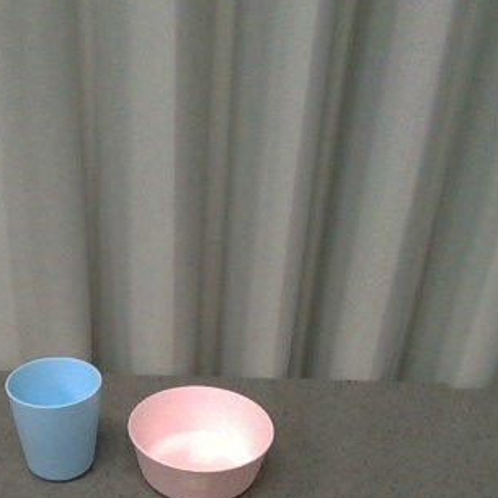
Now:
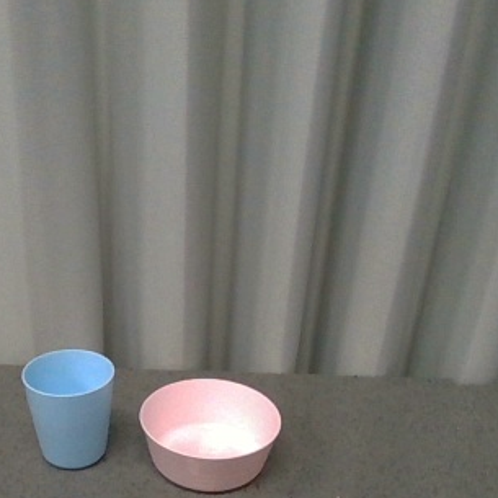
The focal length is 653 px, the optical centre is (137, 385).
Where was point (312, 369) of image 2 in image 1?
[305, 374]
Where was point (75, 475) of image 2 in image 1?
[62, 488]
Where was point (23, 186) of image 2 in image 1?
[6, 188]
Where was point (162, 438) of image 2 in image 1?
[151, 448]
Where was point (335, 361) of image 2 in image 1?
[328, 365]
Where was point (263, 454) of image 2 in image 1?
[256, 465]
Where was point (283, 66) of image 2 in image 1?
[274, 63]
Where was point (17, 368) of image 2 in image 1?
[1, 374]
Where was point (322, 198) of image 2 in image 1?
[314, 199]
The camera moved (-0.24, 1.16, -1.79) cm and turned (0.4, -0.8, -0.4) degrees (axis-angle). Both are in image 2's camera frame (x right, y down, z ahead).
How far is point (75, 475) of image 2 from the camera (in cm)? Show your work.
Same point in image 1: (62, 488)
Lens distortion: small
Without the rotation = (62, 488) rotated by (-0.4, 0.8, 0.4) degrees = (70, 492)
Shift in y = 492 − 475 = 17 px
Pixels from centre = 492 − 385 = 107 px
Depth = (focal length × move down − pixels from centre × move ahead) / shift = (653 × 1.16 − 107 × (-1.79)) / 17 = (757.48 − (-191.53)) / 17 = 949.01 / 17 = 55.8 cm
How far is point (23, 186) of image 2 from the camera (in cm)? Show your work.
Same point in image 1: (6, 188)
Lens distortion: small
Without the rotation = (6, 188) rotated by (-0.4, 0.8, 0.4) degrees = (17, 193)
Shift in y = 193 − 186 = 7 px, too small to triangulate
Estimated depth ≈ 62.0 cm
